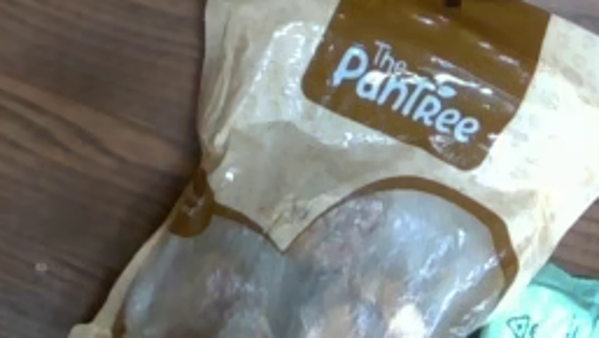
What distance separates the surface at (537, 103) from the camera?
25.4 cm.
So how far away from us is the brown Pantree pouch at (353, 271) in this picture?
25.0 cm.
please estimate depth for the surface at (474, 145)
25.6 cm.
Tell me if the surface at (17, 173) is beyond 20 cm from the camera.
Yes.
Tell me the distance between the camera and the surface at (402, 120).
25.0 cm.
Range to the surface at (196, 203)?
24.7 cm.
